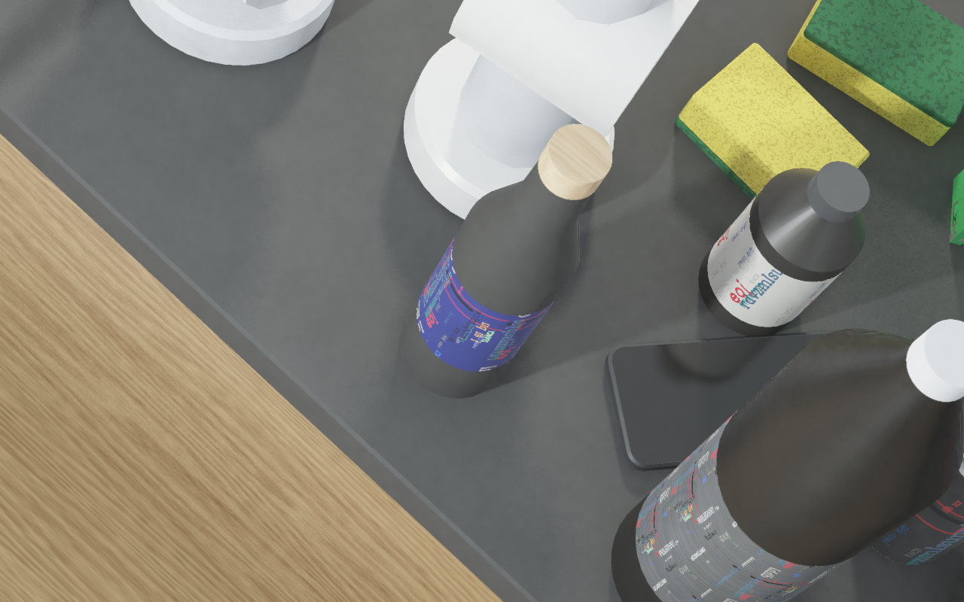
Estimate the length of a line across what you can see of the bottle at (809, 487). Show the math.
Actual size ≈ 8.6 cm
Edge pixels: (750, 399), (855, 554)
Size in the image = sqrt((855 - 750)^2 + (554 - 399)^2) = 187 px
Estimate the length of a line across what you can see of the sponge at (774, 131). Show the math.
Actual size ≈ 6.9 cm
Edge pixels: (730, 178), (810, 95)
Size in the image = sqrt((810 - 730)^2 + (178 - 95)^2) = 115 px
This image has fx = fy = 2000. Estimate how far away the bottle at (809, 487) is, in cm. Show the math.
Distance = focal length * actual size / size in the image = 2000 * 8.6 / 187 = 92.0 cm
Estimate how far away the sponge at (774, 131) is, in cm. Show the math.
Distance = focal length * actual size / size in the image = 2000 * 6.9 / 115 = 120.0 cm
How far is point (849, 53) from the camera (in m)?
1.218
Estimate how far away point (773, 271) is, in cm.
108.8
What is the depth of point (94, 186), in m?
1.085
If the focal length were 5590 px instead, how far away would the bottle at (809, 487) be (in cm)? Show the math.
Distance = focal length * actual size / size in the image = 5590 * 8.6 / 187 = 257.1 cm
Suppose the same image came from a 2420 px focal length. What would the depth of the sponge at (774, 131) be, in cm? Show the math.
Distance = focal length * actual size / size in the image = 2420 * 6.9 / 115 = 145.2 cm
